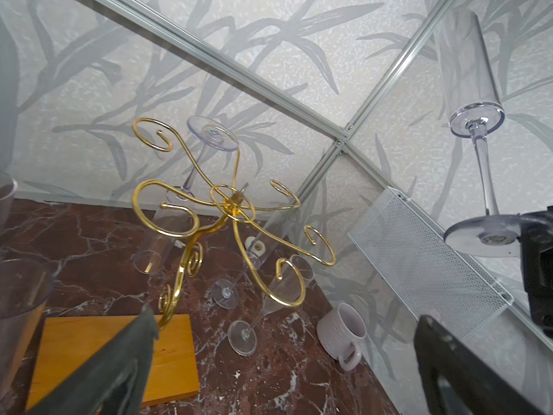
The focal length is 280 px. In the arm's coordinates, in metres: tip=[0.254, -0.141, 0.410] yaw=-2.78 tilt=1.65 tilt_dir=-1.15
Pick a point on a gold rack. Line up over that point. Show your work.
Gold rack: at (236, 208)
Where the gripper would land: below the picture
Error right in the picture ≈ -0.006 m
Error up in the picture ≈ 0.201 m
Picture right, in the arm's axes = (cos(yaw), sin(yaw)) = (cos(-2.78), sin(-2.78)) = (-0.935, -0.354)
Picture up, in the arm's axes = (-sin(yaw), cos(yaw)) = (0.354, -0.935)
Move = error right × picture right + error up × picture up = -0.006 × (-0.935, -0.354) + 0.201 × (0.354, -0.935) = (0.077, -0.186) m
Goal = tip + move = (0.254, -0.141) + (0.077, -0.186) = (0.331, -0.327) m
Length of the move = √(0.077² + (-0.186)²) = 0.201 m
Lined up to begin with (within 0.02 m)? 0.201 ≥ 0.02, so no
